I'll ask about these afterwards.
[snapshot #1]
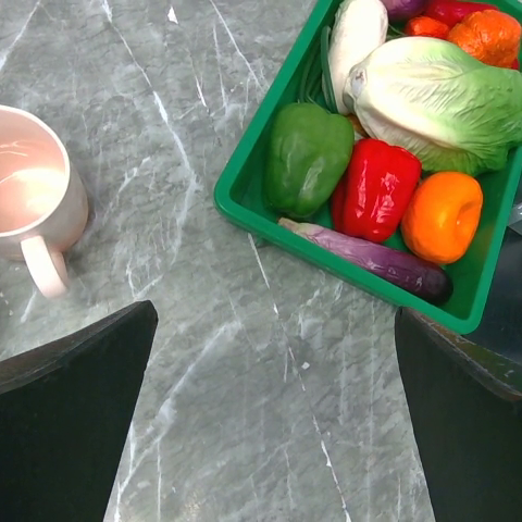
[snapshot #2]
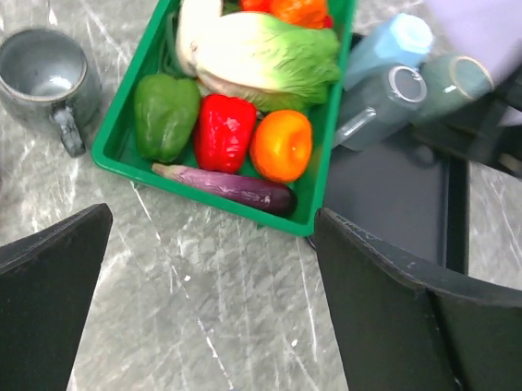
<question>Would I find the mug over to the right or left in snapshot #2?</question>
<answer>left</answer>
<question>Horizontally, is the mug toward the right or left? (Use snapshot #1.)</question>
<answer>left</answer>
